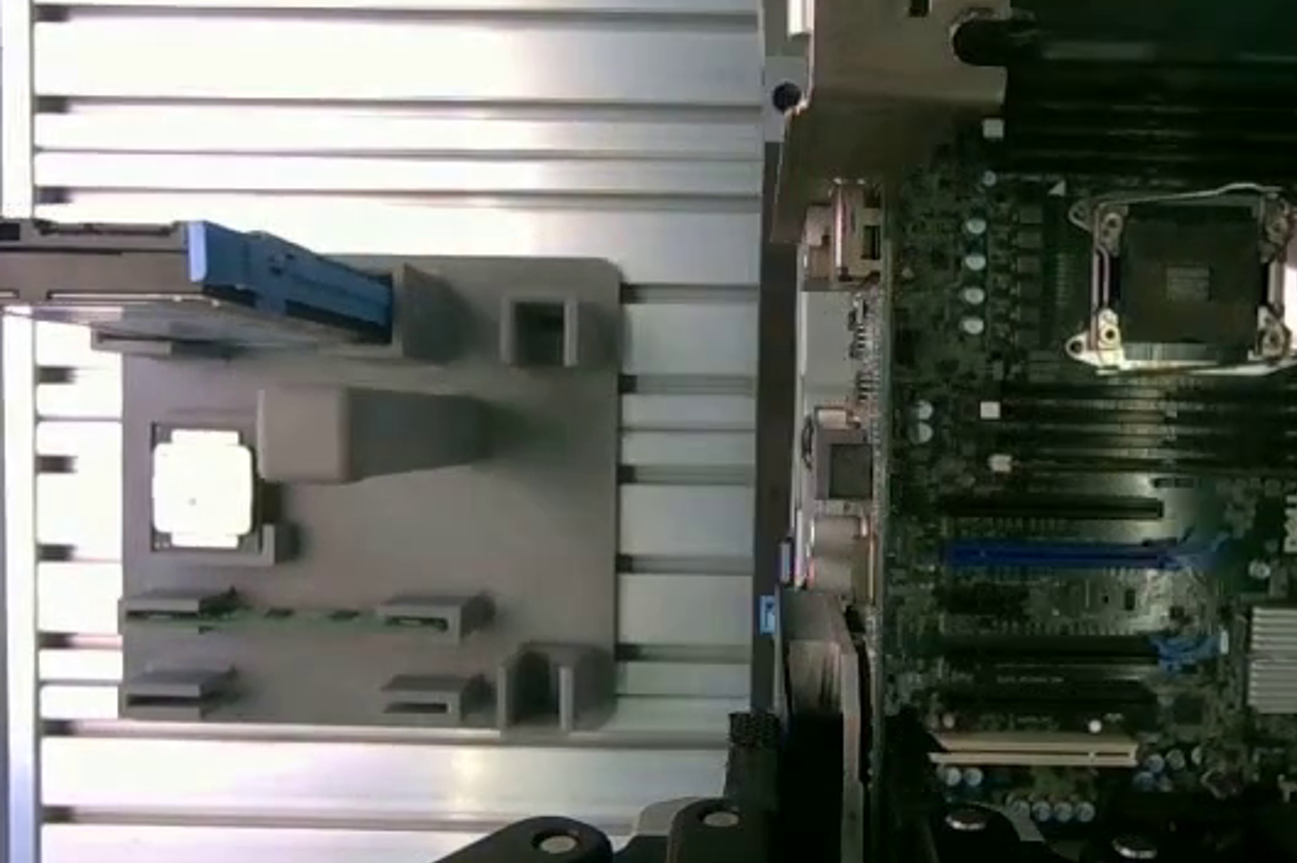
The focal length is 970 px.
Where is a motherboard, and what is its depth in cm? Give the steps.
Pixel: (1190, 354)
Edges: (1190, 77), (1190, 800)
Span in the image = 800 - 77 = 723 px
Actual span ~ 30.6 cm
Distance = focal length * actual span / span in the image = 970 * 30.6 / 723 = 41.1 cm
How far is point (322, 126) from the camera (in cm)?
42.7
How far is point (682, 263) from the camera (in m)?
0.427
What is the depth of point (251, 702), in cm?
42.6
